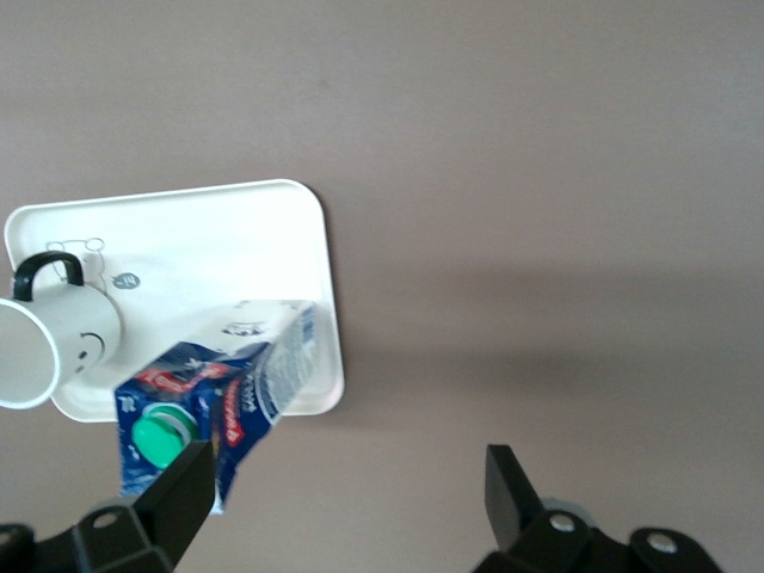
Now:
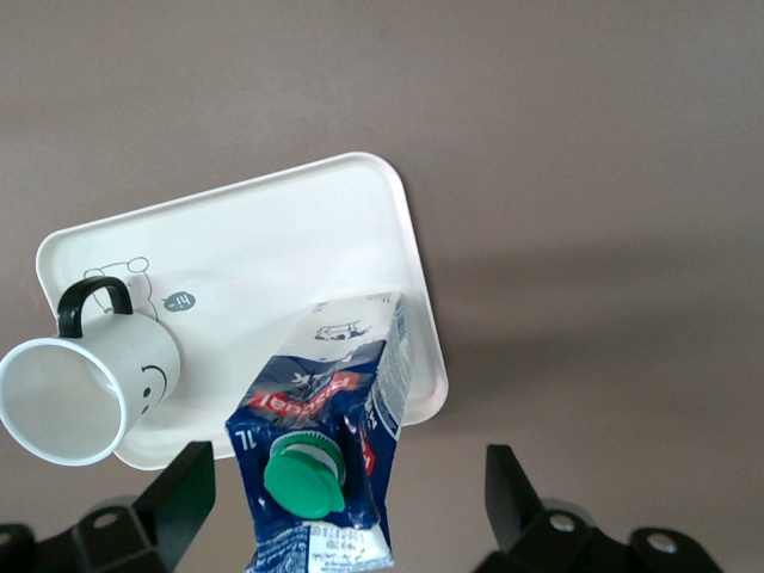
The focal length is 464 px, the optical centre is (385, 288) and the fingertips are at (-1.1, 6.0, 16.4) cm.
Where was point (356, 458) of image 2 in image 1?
[206, 430]
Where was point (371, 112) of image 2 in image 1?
[305, 147]
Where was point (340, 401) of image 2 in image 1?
[201, 386]
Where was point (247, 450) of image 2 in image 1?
[127, 412]
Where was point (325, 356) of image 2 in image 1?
[222, 347]
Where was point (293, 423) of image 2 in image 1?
[165, 396]
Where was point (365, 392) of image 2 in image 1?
[226, 381]
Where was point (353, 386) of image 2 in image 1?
[218, 375]
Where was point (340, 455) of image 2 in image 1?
[195, 426]
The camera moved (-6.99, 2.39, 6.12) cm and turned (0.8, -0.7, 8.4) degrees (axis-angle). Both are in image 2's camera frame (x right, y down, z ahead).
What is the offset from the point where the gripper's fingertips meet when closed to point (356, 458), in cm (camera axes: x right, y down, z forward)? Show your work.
Match in image 1: (206, 430)
Lens distortion: small
Without the rotation = (206, 430) rotated by (-0.8, 0.7, -8.4) degrees = (235, 461)
Parallax in x = 235 − 356 = -121 px
Pixels from centre = 235 − 385 = -150 px
Depth = (focal length × move right − pixels from centre × move ahead) / parallax = (464 × (-6.99) − (-150) × 6.12) / (-121) = (-3243.36 − (-918)) / (-121) = -2325.36 / (-121) = 19.2 cm
Right of the camera = (x − centre x) × depth / focal length = (356 − 385) × 19.2 / 464 = -1.2 cm
Down from the camera = (y − centre y) × depth / focal length = (458 − 288) × 19.2 / 464 = 7.0 cm
Offset = (right, down, depth) − fingertips = (-1.2, 7.0, 19.2) − (-1.1, 6.0, 16.4) = (-0.1, 1.0, 2.8) cm
Between the fingers? no
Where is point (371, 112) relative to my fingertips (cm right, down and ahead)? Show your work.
Match in image 1: (305, 147)
Lens distortion: small
Without the rotation = (305, 147) rotated by (-0.8, 0.7, -8.4) degrees = (292, 167)
Parallax in x = 292 − 371 = -79 px
Pixels from centre = 292 − 385 = -93 px
Depth = (focal length × move right − pixels from centre × move ahead) / parallax = (464 × (-6.99) − (-93) × 6.12) / (-79) = (-3243.36 − (-569.16)) / (-79) = -2674.2 / (-79) = 33.9 cm
Right of the camera = (x − centre x) × depth / focal length = (371 − 385) × 33.9 / 464 = -1.0 cm
Down from the camera = (y − centre y) × depth / focal length = (112 − 288) × 33.9 / 464 = -12.9 cm
Offset = (right, down, depth) − fingertips = (-1.0, -12.9, 33.9) − (-1.1, 6.0, 16.4) = (0.1, -18.9, 17.5) cm
Between the fingers? no
